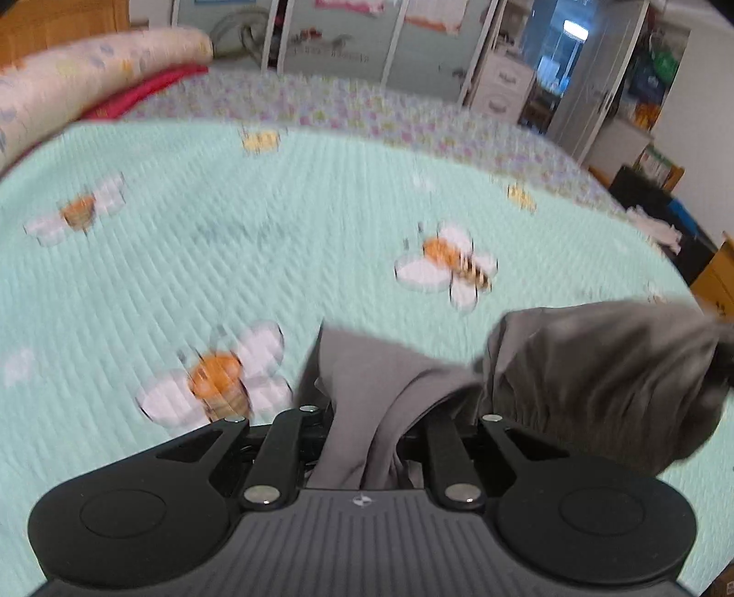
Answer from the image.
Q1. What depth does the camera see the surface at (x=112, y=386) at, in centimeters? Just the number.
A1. 24.8

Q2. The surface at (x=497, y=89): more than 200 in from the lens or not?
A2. No.

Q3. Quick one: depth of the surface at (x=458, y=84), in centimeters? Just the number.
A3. 189.4

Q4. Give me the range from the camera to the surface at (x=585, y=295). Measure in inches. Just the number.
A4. 19.9

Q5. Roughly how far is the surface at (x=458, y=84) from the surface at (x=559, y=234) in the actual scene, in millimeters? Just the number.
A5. 1894

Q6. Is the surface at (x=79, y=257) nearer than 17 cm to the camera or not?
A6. No.

